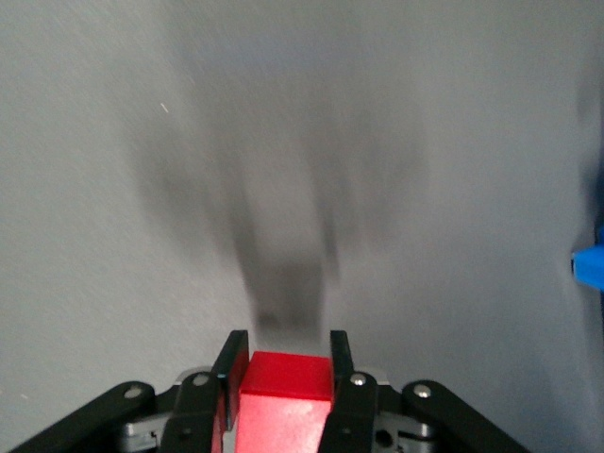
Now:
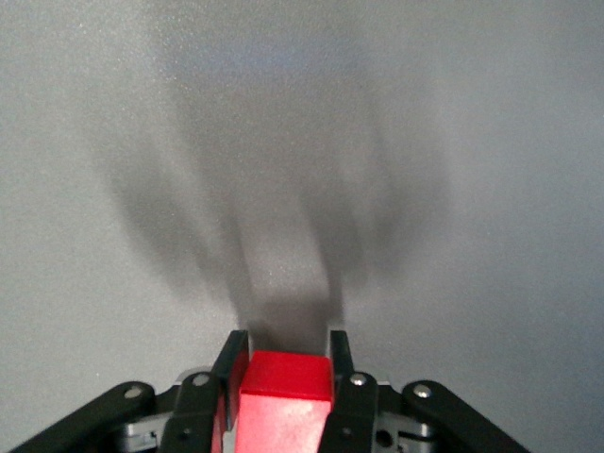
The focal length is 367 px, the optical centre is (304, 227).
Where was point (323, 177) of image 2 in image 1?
[315, 273]
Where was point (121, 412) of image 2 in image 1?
on the gripper
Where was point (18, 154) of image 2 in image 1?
[67, 242]
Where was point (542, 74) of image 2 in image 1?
[488, 204]
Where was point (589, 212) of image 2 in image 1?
[518, 308]
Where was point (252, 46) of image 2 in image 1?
[269, 171]
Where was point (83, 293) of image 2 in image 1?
[107, 357]
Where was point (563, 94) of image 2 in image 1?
[503, 220]
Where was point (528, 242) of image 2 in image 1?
[471, 328]
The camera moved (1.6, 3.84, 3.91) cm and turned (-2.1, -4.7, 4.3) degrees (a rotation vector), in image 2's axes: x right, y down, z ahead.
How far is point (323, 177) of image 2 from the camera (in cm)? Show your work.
In image 1: (315, 273)
Lens distortion: small
Without the rotation = (315, 273) rotated by (2.1, 4.7, -4.3) degrees = (348, 258)
Disparity in y = 258 - 177 = 81 px
Pixels from centre = 258 - 227 = 31 px
Depth = (focal length * move down - pixels from centre * move ahead) / disparity = (367 * 3.84 - 31 * 3.91) / 81 = (1409.28 - 121.21) / 81 = 1288.07 / 81 = 15.9 cm
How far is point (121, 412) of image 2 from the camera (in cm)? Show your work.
In image 1: it moves with the camera, so can't triangulate
Depth by eye ≈ 10.0 cm
